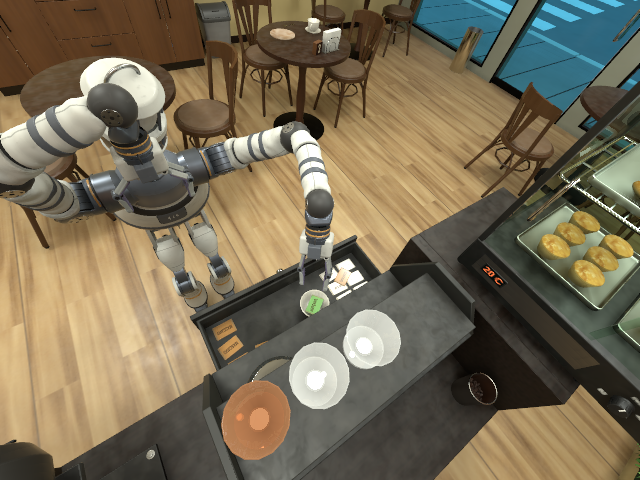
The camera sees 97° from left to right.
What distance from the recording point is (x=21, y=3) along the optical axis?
213.9 centimetres

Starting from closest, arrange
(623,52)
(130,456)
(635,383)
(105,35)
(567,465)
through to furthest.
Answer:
(635,383)
(130,456)
(567,465)
(105,35)
(623,52)

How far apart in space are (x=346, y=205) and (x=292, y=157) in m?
0.692

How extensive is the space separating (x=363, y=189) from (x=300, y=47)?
3.800 feet

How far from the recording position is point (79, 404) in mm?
1347

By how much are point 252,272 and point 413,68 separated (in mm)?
3616

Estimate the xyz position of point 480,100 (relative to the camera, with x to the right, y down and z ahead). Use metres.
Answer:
(2.004, -1.742, 3.515)

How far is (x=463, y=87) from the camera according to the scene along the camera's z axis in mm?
3656

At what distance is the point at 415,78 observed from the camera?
3.637 meters

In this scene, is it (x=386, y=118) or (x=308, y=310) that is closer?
(x=308, y=310)

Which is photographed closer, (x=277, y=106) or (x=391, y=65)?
(x=277, y=106)

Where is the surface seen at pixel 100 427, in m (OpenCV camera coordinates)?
(-1.021, 0.872, 1.308)

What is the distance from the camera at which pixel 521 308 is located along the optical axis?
0.676 m

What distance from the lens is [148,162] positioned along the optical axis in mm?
536

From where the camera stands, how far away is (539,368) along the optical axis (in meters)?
0.653

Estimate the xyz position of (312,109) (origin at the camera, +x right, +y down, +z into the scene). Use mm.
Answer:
(-79, -1375, 2965)

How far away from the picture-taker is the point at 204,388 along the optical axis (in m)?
0.572

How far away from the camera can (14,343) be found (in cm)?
145.5

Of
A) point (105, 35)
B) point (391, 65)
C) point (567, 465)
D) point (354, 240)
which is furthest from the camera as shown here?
point (391, 65)

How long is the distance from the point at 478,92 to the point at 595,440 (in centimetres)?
369.5

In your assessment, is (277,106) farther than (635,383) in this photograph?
Yes

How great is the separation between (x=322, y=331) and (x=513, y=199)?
79.6 cm

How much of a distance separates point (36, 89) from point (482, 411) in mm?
2383
